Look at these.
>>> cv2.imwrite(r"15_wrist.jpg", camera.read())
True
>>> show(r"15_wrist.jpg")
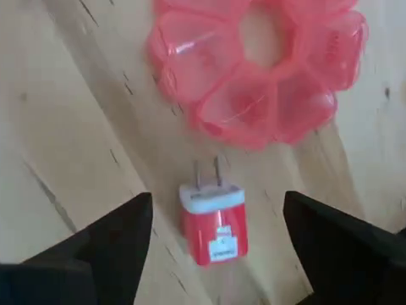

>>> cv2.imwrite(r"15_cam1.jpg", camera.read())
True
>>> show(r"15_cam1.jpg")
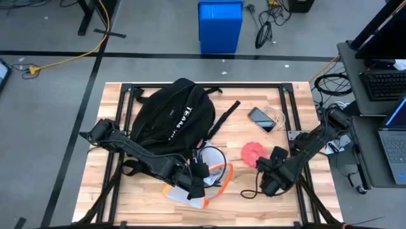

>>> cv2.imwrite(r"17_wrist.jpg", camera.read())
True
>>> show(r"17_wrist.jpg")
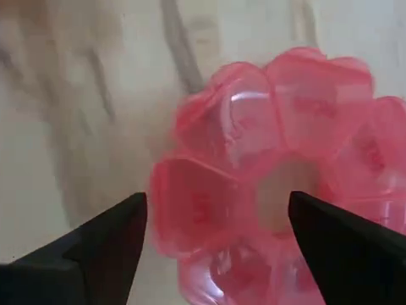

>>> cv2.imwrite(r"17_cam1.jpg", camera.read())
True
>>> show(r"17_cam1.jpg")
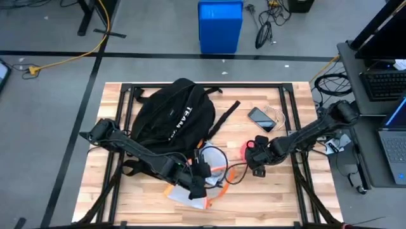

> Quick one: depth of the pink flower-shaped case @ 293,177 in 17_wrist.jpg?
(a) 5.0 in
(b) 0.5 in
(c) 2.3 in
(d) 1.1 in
a
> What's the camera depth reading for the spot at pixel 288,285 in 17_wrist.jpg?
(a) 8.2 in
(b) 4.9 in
b
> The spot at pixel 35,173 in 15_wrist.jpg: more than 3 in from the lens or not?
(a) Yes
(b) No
a
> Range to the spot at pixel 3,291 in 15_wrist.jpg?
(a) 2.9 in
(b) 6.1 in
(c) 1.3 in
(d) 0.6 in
c
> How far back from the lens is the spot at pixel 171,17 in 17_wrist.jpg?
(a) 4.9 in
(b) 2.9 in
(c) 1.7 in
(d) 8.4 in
a
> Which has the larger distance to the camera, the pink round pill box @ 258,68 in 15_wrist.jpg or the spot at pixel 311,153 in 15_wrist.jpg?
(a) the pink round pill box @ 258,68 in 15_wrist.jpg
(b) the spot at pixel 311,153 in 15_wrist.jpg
b
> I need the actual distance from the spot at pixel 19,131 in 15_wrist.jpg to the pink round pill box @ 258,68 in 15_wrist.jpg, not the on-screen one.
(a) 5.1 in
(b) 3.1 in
a
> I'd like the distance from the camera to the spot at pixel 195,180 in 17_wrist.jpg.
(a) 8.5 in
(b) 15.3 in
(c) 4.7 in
c
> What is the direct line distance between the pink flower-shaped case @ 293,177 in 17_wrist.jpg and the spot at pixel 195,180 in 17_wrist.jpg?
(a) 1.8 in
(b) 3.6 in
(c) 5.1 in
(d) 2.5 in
a
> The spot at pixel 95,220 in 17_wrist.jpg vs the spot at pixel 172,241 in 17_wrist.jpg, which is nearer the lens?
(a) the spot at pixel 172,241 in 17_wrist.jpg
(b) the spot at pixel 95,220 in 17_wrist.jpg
b
